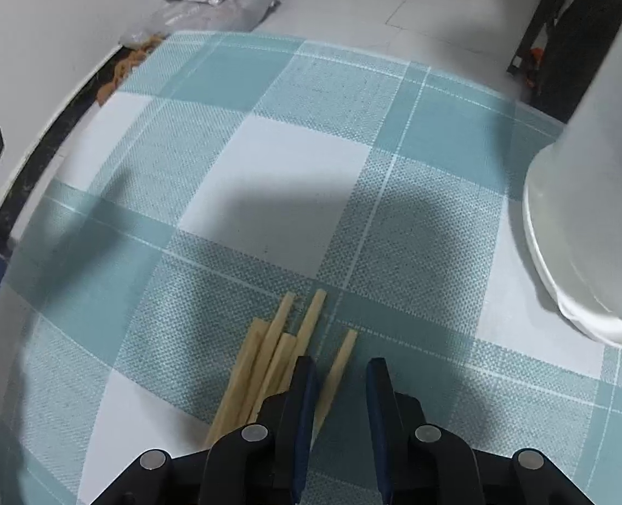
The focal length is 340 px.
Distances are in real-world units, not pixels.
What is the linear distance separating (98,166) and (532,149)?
0.800 ft

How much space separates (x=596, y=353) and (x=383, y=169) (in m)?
0.135

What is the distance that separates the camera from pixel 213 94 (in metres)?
0.177

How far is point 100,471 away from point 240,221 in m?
0.133

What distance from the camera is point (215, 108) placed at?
172mm

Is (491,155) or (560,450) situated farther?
(491,155)

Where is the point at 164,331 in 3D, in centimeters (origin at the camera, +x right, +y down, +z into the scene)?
(-6.2, 3.1, 12.9)

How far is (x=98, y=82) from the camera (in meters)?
0.788

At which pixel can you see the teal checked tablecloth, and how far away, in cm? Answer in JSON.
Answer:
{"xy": [278, 163], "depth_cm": 15.5}

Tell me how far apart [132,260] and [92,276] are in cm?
2.5

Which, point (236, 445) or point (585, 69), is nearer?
point (236, 445)

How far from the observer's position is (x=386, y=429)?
72 millimetres

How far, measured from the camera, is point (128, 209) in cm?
15.2

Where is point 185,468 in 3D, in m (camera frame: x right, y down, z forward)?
(-0.029, 0.047, 0.060)

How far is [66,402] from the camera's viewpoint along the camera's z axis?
0.118 meters

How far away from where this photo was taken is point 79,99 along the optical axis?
76.1 centimetres

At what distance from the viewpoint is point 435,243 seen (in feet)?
0.444

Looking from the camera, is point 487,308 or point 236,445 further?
point 487,308
